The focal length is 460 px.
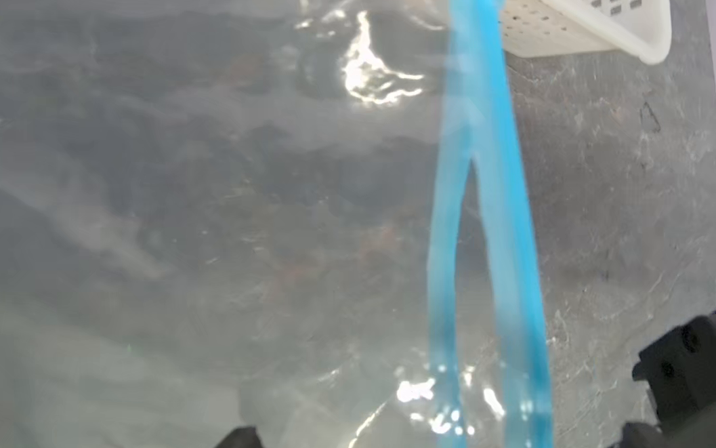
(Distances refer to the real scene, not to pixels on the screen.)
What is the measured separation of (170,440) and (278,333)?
58mm

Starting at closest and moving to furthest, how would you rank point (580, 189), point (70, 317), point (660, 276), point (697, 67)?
point (70, 317), point (580, 189), point (660, 276), point (697, 67)

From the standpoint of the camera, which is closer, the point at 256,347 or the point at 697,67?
the point at 256,347

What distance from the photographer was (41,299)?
19.8cm

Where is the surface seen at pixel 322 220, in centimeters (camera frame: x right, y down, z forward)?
(-1.7, -0.2, 25.8)

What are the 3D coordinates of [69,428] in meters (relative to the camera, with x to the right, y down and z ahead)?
(-0.106, 0.071, 0.199)

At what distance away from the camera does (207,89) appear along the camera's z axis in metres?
0.233

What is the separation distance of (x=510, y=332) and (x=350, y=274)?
0.163 metres

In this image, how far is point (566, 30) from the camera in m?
0.271

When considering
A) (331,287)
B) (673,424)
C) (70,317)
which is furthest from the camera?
(331,287)

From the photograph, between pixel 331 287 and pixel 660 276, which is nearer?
pixel 331 287

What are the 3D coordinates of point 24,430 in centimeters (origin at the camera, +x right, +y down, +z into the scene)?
(-11.7, 6.8, 19.3)

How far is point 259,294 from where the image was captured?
9.35 inches

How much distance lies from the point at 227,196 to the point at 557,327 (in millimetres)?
266

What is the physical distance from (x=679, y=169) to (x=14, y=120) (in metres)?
0.602

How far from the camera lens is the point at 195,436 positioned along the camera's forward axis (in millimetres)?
219

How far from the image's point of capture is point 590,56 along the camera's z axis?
419 mm

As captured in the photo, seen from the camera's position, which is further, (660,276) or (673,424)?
(660,276)

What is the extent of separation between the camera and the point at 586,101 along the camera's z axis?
1.334 ft

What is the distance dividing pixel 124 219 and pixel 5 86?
0.061 m

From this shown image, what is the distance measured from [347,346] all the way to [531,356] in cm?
16.6

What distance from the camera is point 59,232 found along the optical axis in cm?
20.1

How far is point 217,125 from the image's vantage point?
0.234 m
